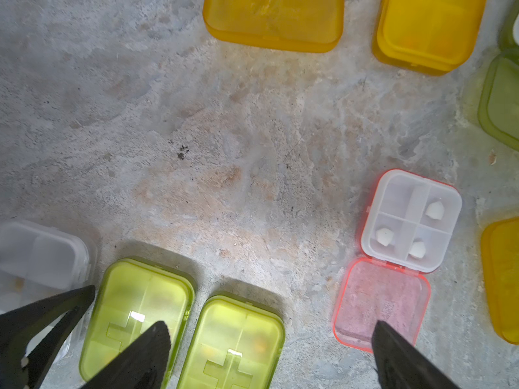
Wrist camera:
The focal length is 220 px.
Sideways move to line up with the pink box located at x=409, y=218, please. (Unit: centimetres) right: 11.6 cm
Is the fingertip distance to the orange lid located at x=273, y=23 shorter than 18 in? yes
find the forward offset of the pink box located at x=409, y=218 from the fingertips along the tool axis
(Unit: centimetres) around 9.4 cm
